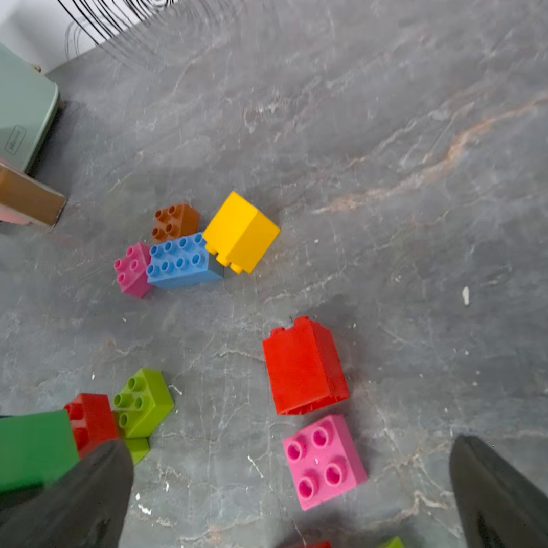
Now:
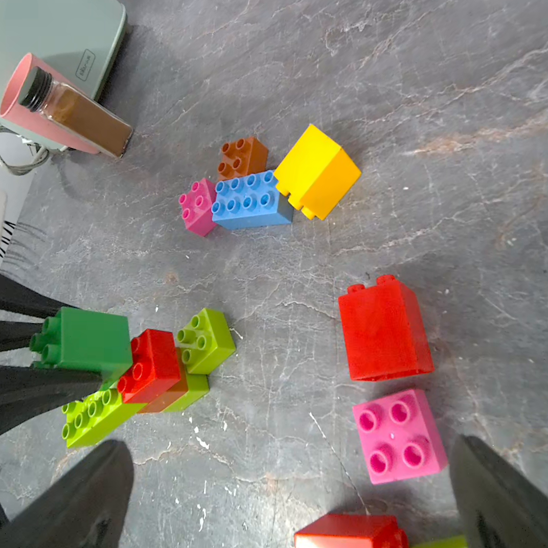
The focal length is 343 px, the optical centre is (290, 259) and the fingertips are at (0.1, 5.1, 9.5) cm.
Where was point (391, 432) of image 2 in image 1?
[315, 458]
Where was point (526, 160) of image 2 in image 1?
[402, 213]
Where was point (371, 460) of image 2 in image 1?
[300, 488]
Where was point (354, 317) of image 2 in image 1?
[277, 357]
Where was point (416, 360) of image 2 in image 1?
[331, 387]
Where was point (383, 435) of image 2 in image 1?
[308, 462]
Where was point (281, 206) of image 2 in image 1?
[212, 264]
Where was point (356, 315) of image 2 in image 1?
[278, 355]
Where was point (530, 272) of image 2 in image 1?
[414, 302]
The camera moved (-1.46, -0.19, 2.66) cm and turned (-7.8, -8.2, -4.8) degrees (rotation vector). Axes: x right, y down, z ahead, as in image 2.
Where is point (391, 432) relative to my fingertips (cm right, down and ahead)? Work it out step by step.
Match in image 1: (315, 458)
Lens distortion: small
Without the rotation = (315, 458) rotated by (7.8, 8.2, 4.8) degrees = (348, 406)
Shift in x = 348 - 391 = -43 px
Pixels from centre = 348 - 290 = 58 px
Depth = (focal length * move right - pixels from centre * move ahead) / shift = (343 * (-1.46) - 58 * 2.66) / (-43) = (-500.78 - 154.28) / (-43) = -655.06 / (-43) = 15.2 cm
Right of the camera: about 4.5 cm
Down from the camera: about 7.2 cm
From the fingertips = (right, down, depth) - fingertips = (4.5, 7.2, 15.2) - (0.1, 5.1, 9.5) = (4.4, 2.1, 5.7) cm
Between the fingers? no
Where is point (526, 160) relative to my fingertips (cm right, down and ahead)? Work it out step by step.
Match in image 1: (402, 213)
Lens distortion: small
Without the rotation = (402, 213) rotated by (7.8, 8.2, 4.8) degrees = (469, 173)
Shift in x = 469 - 526 = -57 px
Pixels from centre = 469 - 290 = 179 px
Depth = (focal length * move right - pixels from centre * move ahead) / shift = (343 * (-1.46) - 179 * 2.66) / (-57) = (-500.78 - 476.14) / (-57) = -976.92 / (-57) = 17.1 cm
Right of the camera: about 11.8 cm
Down from the camera: about -4.6 cm
From the fingertips = (right, down, depth) - fingertips = (11.8, -4.6, 17.1) - (0.1, 5.1, 9.5) = (11.7, -9.7, 7.6) cm
Between the fingers? no
